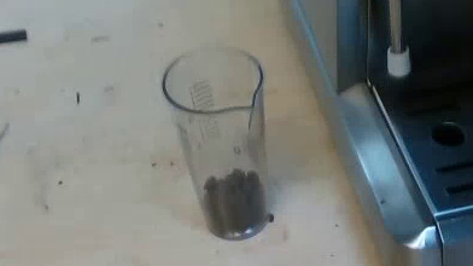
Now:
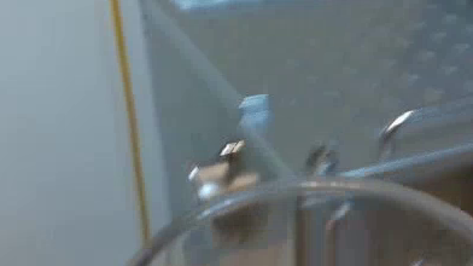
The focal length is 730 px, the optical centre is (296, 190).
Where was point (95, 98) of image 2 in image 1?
out of view
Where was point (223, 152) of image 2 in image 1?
out of view
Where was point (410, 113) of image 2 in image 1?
out of view
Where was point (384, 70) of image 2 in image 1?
out of view
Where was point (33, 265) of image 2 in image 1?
out of view
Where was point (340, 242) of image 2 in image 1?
moved
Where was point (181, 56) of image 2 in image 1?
out of view
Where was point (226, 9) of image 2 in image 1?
out of view
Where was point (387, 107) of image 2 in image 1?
out of view
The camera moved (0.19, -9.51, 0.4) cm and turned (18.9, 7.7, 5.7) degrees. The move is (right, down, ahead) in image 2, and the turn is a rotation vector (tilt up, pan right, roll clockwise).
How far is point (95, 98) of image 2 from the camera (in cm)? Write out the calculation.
Same point in image 1: out of view, so can't triangulate
Estimated depth ≈ 104.6 cm
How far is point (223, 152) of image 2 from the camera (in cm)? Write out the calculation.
Same point in image 1: out of view, so can't triangulate
Estimated depth ≈ 29.1 cm
